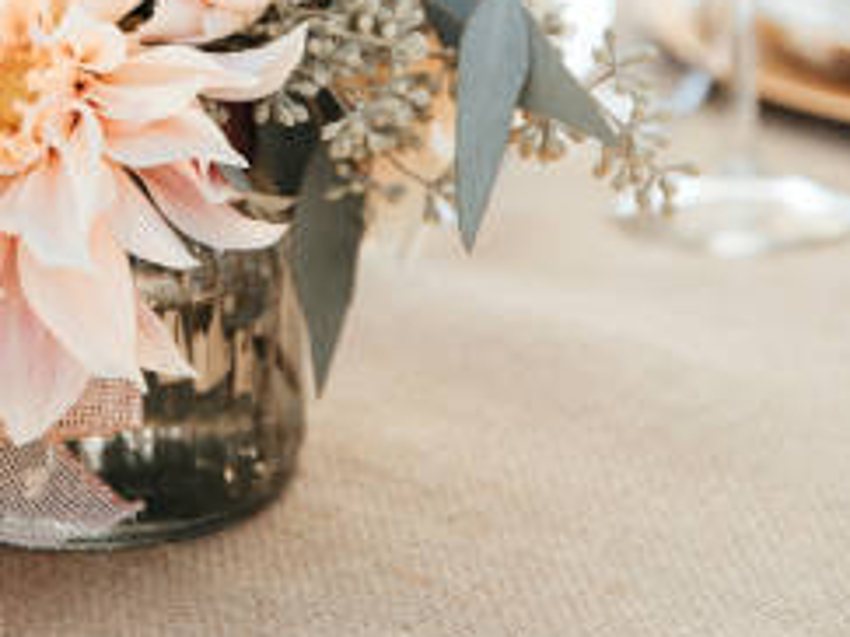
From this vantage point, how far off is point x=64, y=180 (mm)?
About 742 millimeters.

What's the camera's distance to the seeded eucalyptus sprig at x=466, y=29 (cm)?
About 79.2 centimeters.

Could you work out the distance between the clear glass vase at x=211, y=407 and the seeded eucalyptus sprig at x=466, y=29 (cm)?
About 10.7 centimeters.

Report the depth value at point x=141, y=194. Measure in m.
About 0.761 meters.

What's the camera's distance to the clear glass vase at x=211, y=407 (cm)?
About 82.4 centimeters.

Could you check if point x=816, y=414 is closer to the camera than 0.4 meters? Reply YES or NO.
NO.

